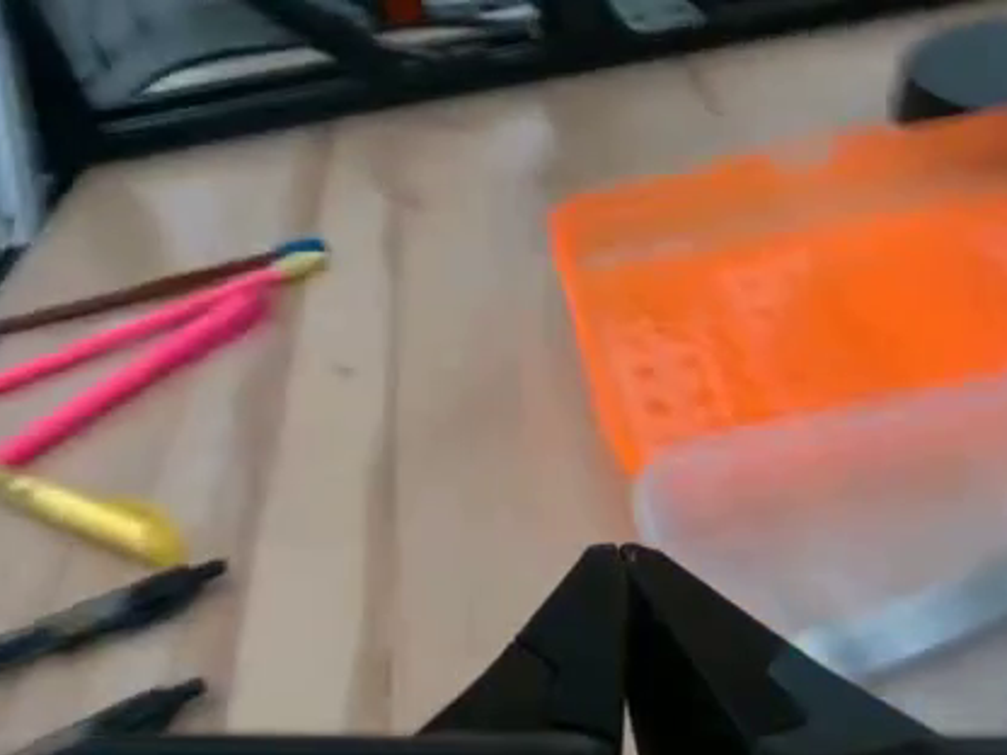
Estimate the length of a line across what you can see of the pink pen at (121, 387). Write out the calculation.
True span ≈ 12.7 cm
Opposite edges: (5, 464), (262, 295)
Span in the image = √((262 − 5)² + (464 − 295)²) = 308 px
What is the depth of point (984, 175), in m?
0.338
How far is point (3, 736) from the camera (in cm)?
22.3
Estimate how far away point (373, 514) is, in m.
0.266
